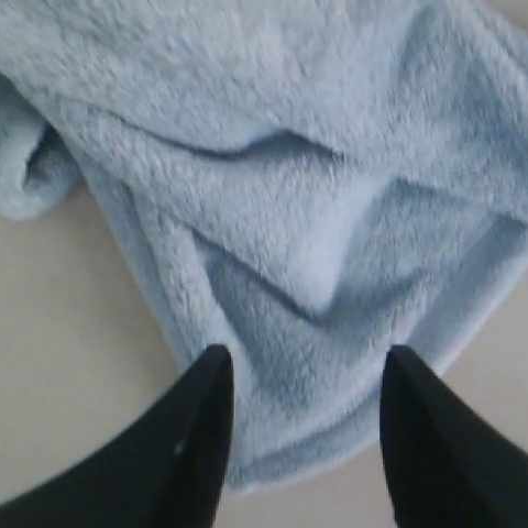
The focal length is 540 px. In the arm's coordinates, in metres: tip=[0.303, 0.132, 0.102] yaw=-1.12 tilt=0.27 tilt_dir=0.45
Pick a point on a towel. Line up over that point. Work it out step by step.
Towel: pixel (426, 169)
Where the gripper would land: (307, 304)
Error right in the image ~ 0.046 m
Error up in the image ~ 0.053 m
Image right, in the arm's axes = (cos(yaw), sin(yaw)) = (cos(-1.12), sin(-1.12)) = (0.436, -0.900)
Image up, in the arm's axes = (-sin(yaw), cos(yaw)) = (0.900, 0.436)
Move = error right * image right + error up * image up = 0.046 * (0.436, -0.900) + 0.053 * (0.900, 0.436) = (0.068, -0.018) m
Target = tip + move = (0.303, 0.132) + (0.068, -0.018) = (0.371, 0.114) m
Length of the move = sqrt(0.068**2 + (-0.018)**2) = 0.070 m
Lined up before the move (within 0.02 m)? 0.070 >= 0.02, so no
